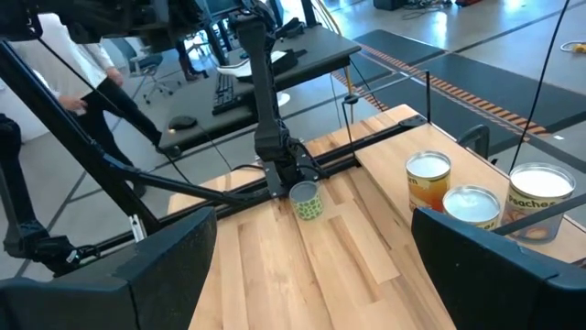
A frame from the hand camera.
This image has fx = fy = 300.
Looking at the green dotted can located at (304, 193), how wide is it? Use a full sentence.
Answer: The green dotted can located at (304, 193) is roughly 6.0 cm across.
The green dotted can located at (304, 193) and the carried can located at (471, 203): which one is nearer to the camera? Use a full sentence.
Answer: Comparing the green dotted can located at (304, 193) with the carried can located at (471, 203), the nearer to the camera is the carried can.
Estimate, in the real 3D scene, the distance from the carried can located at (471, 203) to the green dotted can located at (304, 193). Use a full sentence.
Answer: The direct distance between the carried can located at (471, 203) and the green dotted can located at (304, 193) works out to 32.4 cm.
